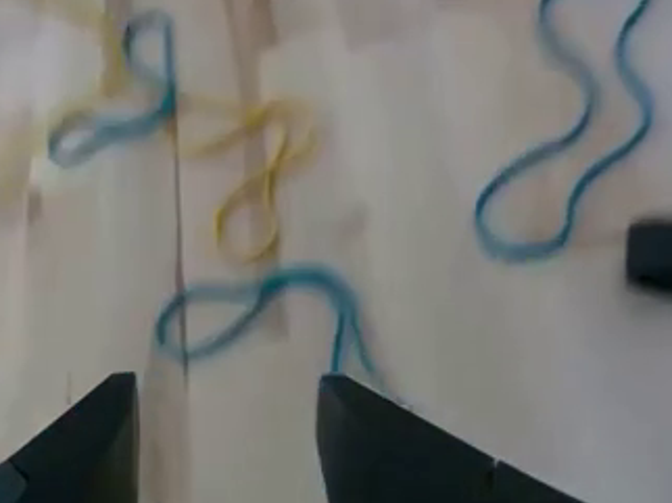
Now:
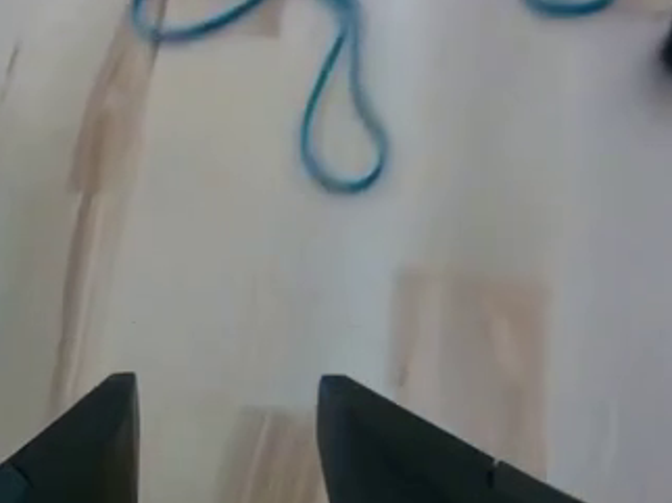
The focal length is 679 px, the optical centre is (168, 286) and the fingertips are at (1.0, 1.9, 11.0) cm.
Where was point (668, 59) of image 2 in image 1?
[634, 276]
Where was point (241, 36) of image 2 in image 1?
[256, 341]
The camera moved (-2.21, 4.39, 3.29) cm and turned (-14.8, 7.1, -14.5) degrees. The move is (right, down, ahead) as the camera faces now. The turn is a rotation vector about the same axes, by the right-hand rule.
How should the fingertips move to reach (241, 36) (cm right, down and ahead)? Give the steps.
In image 1: (256, 341)
Lens distortion: small
With the camera's turn undone = (256, 341) rotated by (14.8, -7.1, 14.5) degrees = (178, 176)
Shift in y = 176 - 36 = 140 px
Pixels from centre = 176 - 286 = -110 px
Depth = (focal length * move down - pixels from centre * move ahead) / shift = (679 * 4.39 - (-110) * 3.29) / 140 = (2980.81 - (-361.9)) / 140 = 3342.71 / 140 = 23.9 cm
Right of the camera = (x - centre x) * depth / focal length = (241 - 168) * 23.9 / 679 = 2.6 cm
Down from the camera = (y - centre y) * depth / focal length = (36 - 286) * 23.9 / 679 = -8.8 cm
Offset = (right, down, depth) - fingertips = (2.6, -8.8, 23.9) - (1.0, 1.9, 11.0) = (1.6, -10.7, 12.9) cm
Would closing now pinch that exact spot? no
